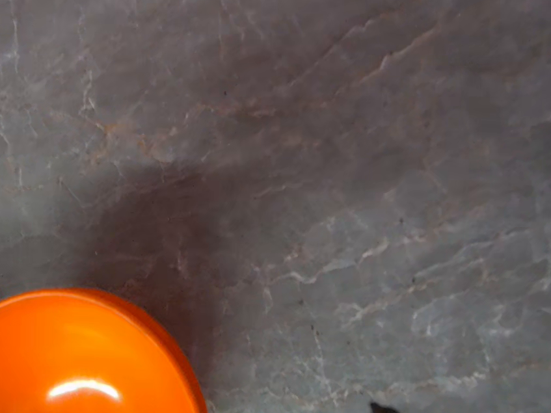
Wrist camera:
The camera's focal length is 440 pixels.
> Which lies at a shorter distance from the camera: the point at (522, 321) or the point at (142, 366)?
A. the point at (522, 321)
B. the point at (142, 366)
B
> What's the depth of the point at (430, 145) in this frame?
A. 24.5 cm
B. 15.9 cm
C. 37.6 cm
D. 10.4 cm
A
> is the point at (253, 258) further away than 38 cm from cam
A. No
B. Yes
A
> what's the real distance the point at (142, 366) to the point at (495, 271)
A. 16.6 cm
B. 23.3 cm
A
